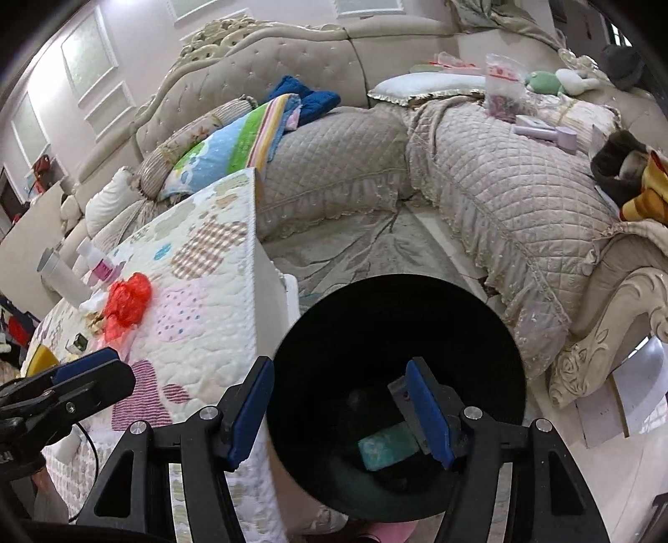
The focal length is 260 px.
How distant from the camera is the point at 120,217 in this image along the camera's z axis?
1.163 metres

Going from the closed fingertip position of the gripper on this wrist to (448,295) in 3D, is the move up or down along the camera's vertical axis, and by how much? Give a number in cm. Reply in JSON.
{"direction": "up", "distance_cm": 3.8}

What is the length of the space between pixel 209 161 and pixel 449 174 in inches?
34.40

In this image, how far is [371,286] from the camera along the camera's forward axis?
229mm

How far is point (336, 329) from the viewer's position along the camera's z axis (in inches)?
9.36

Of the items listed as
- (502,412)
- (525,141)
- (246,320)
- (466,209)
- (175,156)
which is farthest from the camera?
(175,156)

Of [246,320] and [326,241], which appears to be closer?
[246,320]

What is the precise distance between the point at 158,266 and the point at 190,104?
134.3 centimetres

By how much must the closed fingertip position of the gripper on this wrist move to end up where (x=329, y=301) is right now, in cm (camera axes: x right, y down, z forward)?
(-0.7, -3.3, 9.8)

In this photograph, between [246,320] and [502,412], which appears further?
[246,320]

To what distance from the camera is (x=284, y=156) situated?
0.863 metres

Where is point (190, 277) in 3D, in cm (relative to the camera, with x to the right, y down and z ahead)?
(-18.2, -2.5, 28.5)

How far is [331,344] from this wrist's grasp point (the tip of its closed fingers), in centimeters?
11.0

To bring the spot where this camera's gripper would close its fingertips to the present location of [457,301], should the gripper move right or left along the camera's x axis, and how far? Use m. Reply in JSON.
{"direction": "right", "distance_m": 0.103}

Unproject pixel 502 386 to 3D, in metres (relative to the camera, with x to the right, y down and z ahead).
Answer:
(0.130, 0.070, 0.162)

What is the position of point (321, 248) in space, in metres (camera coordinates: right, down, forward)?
(-0.058, -0.191, 1.008)

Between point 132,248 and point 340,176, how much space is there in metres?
0.784

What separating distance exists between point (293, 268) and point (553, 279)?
85.1cm

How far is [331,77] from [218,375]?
1550 millimetres

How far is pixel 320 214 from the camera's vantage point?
41.18 inches

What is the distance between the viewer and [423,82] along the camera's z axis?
0.850 meters

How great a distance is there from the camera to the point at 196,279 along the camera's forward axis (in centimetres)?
27.8

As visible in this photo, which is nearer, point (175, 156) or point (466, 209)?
point (466, 209)

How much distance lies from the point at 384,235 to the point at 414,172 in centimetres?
29.6

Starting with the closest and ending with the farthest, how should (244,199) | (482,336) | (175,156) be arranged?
(482,336), (244,199), (175,156)

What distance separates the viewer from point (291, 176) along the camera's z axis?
0.907 metres

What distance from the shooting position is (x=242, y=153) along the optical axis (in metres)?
0.831
